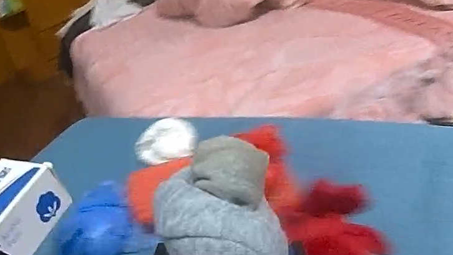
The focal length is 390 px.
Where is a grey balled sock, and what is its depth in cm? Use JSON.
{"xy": [223, 247], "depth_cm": 10.3}
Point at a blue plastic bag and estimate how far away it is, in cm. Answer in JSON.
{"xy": [95, 232], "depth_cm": 29.6}
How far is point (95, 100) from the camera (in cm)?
99.2
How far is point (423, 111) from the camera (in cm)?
72.5
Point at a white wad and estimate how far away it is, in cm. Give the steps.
Pixel: (167, 138)
Edge pixels: (134, 148), (197, 131)
Apparent size = sqrt((197 - 134)^2 + (148 - 131)^2) = 65 px
True size: about 7.3 cm
Depth = focal length * true size / apparent size = 390 * 7.3 / 65 = 43.8 cm
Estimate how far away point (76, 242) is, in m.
0.292
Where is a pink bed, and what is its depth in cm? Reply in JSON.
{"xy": [290, 41], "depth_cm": 79.2}
